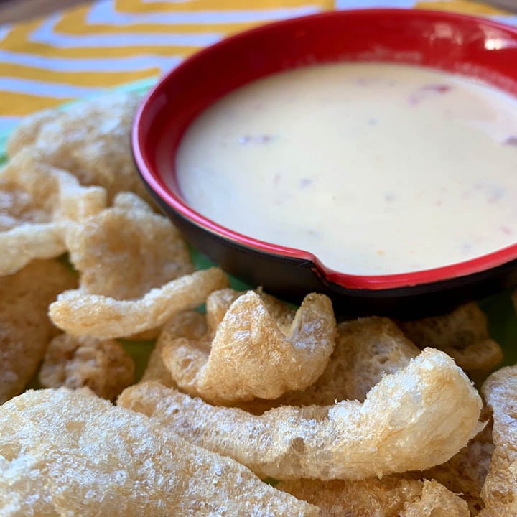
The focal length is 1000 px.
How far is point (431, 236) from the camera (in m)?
0.260
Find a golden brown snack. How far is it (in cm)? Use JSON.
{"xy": [339, 429], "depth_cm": 21.1}
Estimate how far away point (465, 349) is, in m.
0.245
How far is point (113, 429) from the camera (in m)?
0.212
